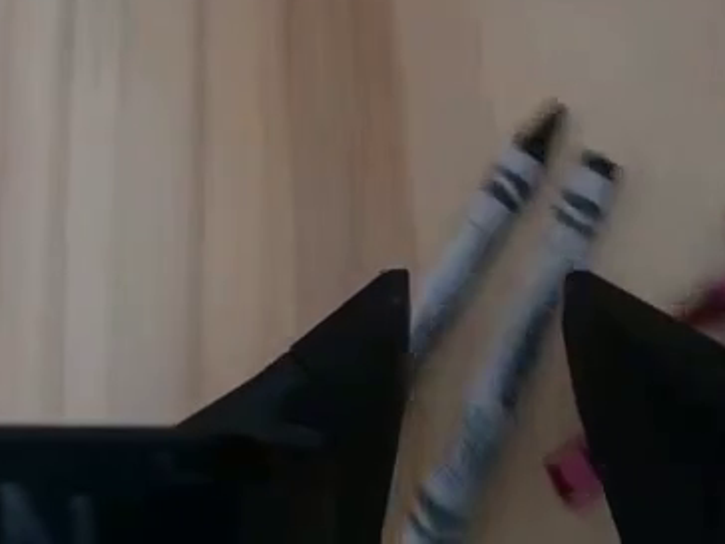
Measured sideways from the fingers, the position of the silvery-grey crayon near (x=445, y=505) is 0.8 centimetres left.
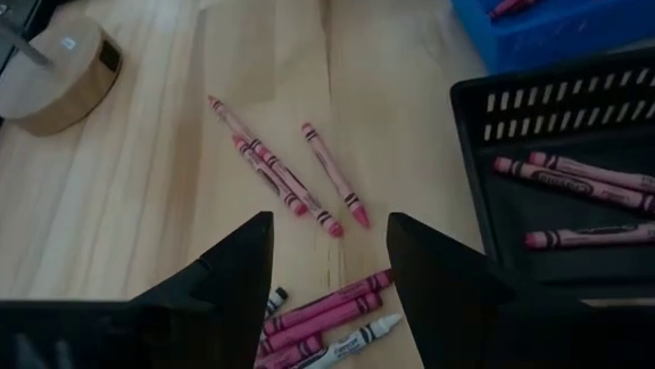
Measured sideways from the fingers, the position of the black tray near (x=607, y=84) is 14.8 centimetres right.
